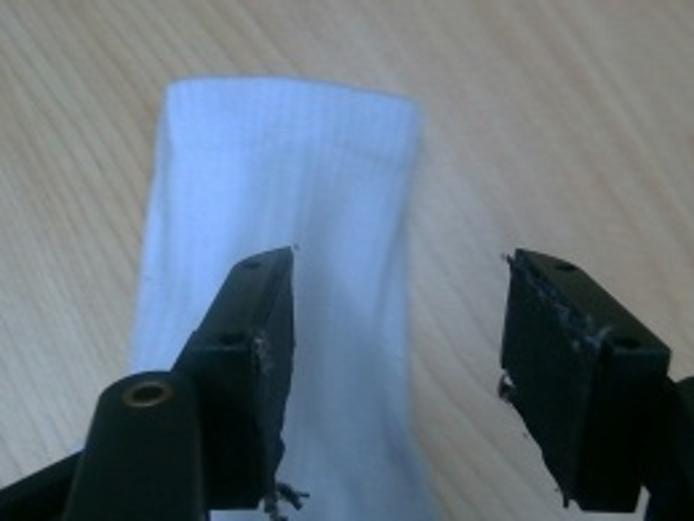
Operator: Point to the white sock, then give the depth in centimeters.
Robot: <348, 271>, 16 cm
Operator: what is distance of the point at <527, 444> to the camera
[centimeters] No need to be exact. Number only.
Robot: 15
